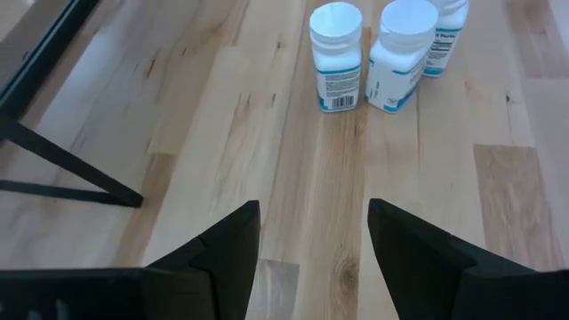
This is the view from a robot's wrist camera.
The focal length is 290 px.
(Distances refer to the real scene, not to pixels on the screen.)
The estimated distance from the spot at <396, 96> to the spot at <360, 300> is 164 mm.
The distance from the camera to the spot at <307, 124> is 273 mm.
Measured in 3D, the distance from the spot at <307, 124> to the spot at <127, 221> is 185 mm.
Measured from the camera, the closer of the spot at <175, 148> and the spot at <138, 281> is the spot at <138, 281>.
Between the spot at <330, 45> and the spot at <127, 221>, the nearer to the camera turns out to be the spot at <330, 45>.
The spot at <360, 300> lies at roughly 200 mm from the camera.
